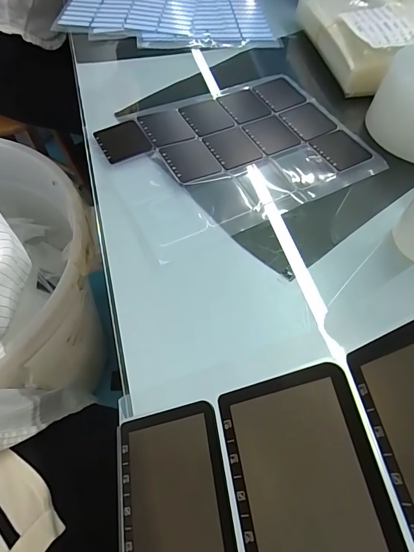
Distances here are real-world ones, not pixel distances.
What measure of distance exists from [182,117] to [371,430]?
1.268ft

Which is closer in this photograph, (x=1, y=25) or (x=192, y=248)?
(x=192, y=248)

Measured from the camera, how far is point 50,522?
0.989ft

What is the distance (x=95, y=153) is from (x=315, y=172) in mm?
238

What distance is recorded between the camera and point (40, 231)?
0.729 metres

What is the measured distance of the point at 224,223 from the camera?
13.12 inches

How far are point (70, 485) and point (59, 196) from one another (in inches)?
19.50

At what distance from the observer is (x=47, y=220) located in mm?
706

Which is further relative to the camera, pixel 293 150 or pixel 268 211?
pixel 293 150

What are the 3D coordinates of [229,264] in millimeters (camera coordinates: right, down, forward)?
(20, -10, 321)

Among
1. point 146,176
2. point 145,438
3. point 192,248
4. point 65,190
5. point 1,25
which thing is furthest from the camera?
point 1,25

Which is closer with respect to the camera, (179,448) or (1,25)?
(179,448)

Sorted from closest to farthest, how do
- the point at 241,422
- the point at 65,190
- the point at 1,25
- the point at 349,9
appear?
the point at 241,422
the point at 349,9
the point at 65,190
the point at 1,25

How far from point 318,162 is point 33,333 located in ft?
1.378

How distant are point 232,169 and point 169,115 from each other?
0.109 meters

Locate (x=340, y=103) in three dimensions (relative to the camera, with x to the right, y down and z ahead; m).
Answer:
(0.175, -0.226, 0.462)

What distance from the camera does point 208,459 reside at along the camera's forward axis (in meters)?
0.132

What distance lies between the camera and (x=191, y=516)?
12.8 cm

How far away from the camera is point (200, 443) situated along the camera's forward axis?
13.6cm

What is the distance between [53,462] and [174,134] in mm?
362

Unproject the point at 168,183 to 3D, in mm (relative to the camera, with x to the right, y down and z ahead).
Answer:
(-39, -94, 357)

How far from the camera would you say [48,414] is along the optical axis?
1.283 feet

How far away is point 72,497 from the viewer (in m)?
0.336
